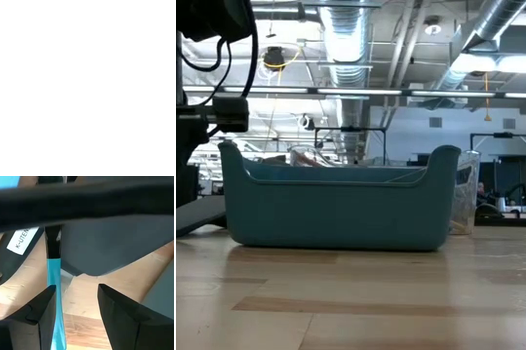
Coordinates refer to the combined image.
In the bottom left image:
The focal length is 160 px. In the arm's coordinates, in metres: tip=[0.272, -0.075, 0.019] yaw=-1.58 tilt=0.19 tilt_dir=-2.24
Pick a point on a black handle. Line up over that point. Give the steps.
Black handle: pixel (12, 256)
Going straight down, the gripper lands at: (71, 272)
Error right in the image ≈ -0.045 m
Error up in the image ≈ 0.022 m
Image right, in the arm's axes = (cos(yaw), sin(yaw)) = (cos(-1.58), sin(-1.58)) = (-0.009, -1.000)
Image up, in the arm's axes = (-sin(yaw), cos(yaw)) = (1.000, -0.009)
Move = error right · image right + error up · image up = -0.045 · (-0.009, -1.000) + 0.022 · (1.000, -0.009) = (0.022, 0.045) m
Goal = tip + move = (0.272, -0.075) + (0.022, 0.045) = (0.294, -0.030) m
Length of the move = √(0.022² + 0.045²) = 0.050 m
Lined up already (within 0.02 m)? 0.050 ≥ 0.02, so no
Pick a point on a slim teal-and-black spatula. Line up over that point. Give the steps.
Slim teal-and-black spatula: pixel (53, 272)
Going straight down, the gripper lands at: (71, 272)
Error right in the image ≈ -0.016 m
Error up in the image ≈ 0.011 m
Image right, in the arm's axes = (cos(yaw), sin(yaw)) = (cos(-1.58), sin(-1.58)) = (-0.009, -1.000)
Image up, in the arm's axes = (-sin(yaw), cos(yaw)) = (1.000, -0.009)
Move = error right · image right + error up · image up = -0.016 · (-0.009, -1.000) + 0.011 · (1.000, -0.009) = (0.011, 0.016) m
Goal = tip + move = (0.272, -0.075) + (0.011, 0.016) = (0.283, -0.059) m
Length of the move = √(0.011² + 0.016²) = 0.019 m
Lined up already (within 0.02 m)? 0.019 < 0.02, so yes
